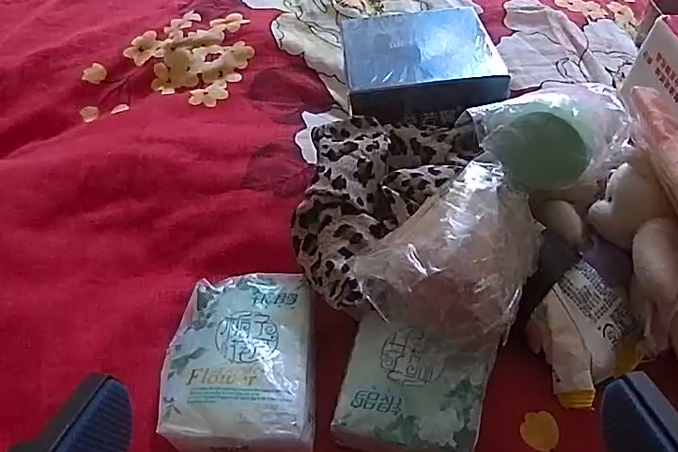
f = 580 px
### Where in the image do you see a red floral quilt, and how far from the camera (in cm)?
x=21, y=214, 26.6 cm

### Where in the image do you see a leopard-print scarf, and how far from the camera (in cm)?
x=368, y=186, 23.6 cm

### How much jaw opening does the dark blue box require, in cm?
7.4 cm.

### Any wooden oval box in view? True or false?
False.

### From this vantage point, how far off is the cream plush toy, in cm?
20.9 cm.

